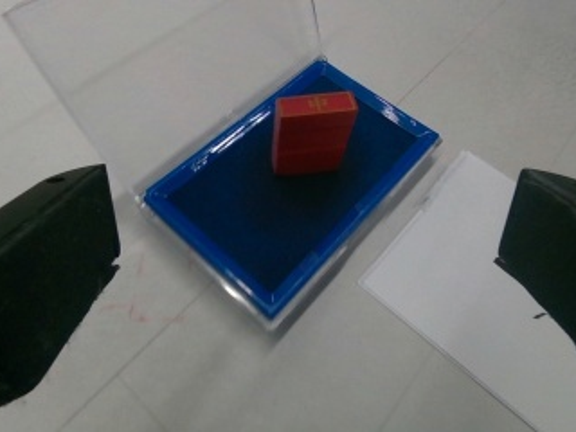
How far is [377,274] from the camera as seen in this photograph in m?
0.184

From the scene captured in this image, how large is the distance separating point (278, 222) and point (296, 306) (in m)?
0.039

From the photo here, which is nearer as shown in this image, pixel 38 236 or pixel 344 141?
pixel 38 236

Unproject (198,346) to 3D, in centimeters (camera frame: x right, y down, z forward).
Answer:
(-3.8, 5.5, 16.4)

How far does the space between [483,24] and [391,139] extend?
153mm

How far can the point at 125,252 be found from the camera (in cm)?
18.1

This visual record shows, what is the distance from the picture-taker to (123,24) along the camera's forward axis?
25.5cm

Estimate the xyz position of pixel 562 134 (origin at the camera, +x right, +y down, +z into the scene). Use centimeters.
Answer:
(16.6, -5.0, 23.7)

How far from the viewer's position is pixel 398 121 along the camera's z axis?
0.212 m

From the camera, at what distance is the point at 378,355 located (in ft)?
0.547

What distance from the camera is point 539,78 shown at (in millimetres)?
260

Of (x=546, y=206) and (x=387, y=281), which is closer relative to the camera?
(x=546, y=206)

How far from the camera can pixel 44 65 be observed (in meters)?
0.232

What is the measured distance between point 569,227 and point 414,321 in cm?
11.2

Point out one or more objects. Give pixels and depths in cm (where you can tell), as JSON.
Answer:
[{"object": "clear upright lid", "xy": [162, 81]}, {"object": "blue tray", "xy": [279, 236], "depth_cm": 17.5}, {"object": "small red block", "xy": [312, 132], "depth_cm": 16.4}]

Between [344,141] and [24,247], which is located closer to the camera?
[24,247]

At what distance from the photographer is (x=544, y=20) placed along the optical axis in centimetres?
29.2

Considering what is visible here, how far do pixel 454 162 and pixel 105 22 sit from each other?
23.8 centimetres
